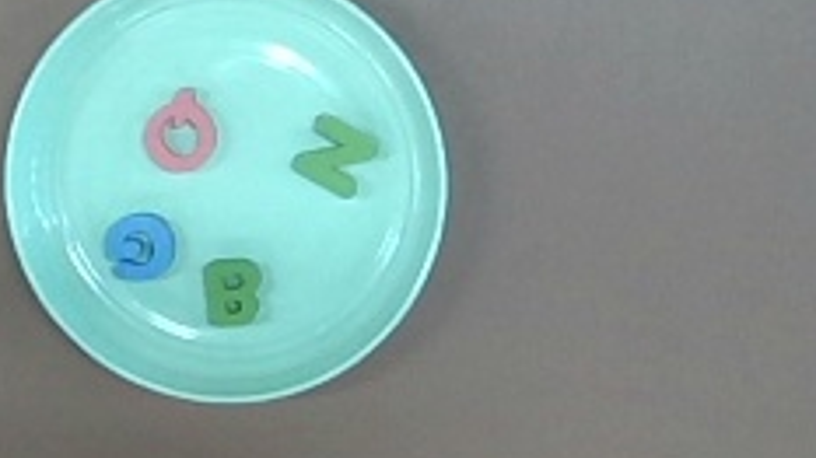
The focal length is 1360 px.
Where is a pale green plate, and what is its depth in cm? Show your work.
Position in the image: (232, 187)
Opposite edges: (5, 183), (450, 183)
Apparent span = 450 - 5 = 445 px
Actual span ≈ 20.2 cm
Distance = focal length × actual span / apparent span = 1360 × 20.2 / 445 = 61.7 cm
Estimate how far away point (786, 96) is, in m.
0.618
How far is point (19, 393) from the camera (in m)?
0.654
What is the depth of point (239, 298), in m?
0.637
